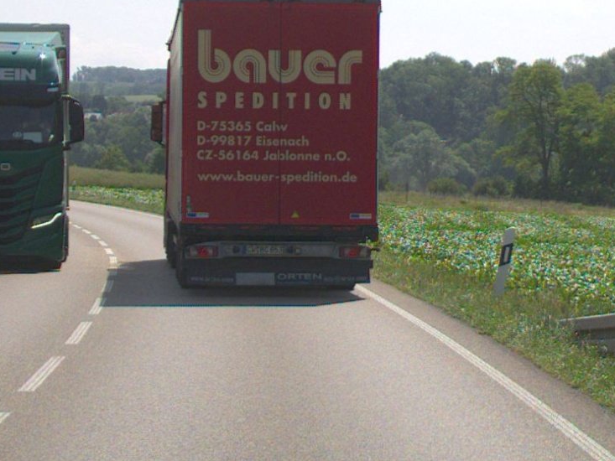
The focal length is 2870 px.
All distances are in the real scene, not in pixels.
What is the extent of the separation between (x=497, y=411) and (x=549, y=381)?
2691mm

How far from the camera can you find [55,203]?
47.5 metres

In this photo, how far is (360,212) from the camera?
36073 mm

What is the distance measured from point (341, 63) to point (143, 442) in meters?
19.8

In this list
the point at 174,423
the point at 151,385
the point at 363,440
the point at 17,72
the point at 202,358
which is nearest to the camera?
the point at 363,440

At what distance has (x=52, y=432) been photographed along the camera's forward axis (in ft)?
56.4

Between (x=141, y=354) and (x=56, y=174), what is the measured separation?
2334cm

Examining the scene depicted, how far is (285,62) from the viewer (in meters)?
36.0

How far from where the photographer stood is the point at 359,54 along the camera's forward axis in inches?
1418

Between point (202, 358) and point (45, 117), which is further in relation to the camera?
point (45, 117)

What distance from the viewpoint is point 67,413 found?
18434 millimetres

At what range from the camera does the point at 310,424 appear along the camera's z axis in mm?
17671

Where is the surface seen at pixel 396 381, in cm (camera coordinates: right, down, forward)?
(66, 112, 2132)

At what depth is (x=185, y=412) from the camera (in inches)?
730

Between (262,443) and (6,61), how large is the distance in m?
32.0

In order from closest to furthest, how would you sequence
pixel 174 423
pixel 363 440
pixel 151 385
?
pixel 363 440, pixel 174 423, pixel 151 385

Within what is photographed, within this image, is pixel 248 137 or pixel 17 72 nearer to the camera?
pixel 248 137

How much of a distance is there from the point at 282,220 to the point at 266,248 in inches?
17.8

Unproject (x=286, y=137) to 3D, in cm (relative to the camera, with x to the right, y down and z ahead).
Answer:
(-26, -116, 3601)

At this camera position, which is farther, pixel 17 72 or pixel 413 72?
pixel 17 72

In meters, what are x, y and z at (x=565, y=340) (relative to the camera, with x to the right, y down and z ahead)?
(2.21, 0.94, 24.59)

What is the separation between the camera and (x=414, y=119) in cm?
3612

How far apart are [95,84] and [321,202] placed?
49.0 ft
